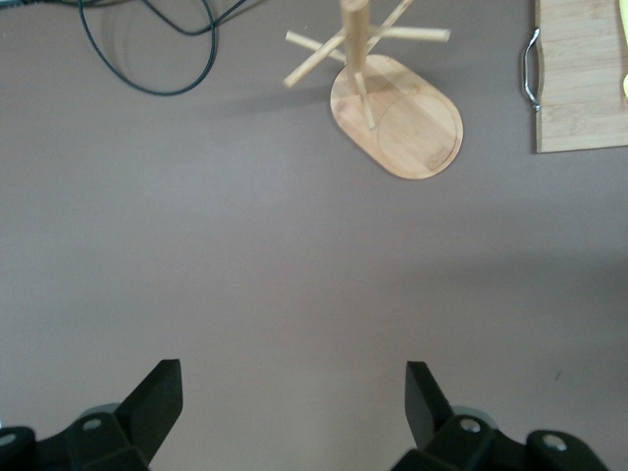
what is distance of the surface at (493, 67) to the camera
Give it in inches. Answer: 22.3
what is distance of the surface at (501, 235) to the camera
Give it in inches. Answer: 23.4
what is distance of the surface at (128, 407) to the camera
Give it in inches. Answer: 4.6
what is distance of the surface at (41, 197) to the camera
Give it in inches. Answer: 26.5
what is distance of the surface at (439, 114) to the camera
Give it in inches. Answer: 22.6
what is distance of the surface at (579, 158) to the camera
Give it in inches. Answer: 22.4
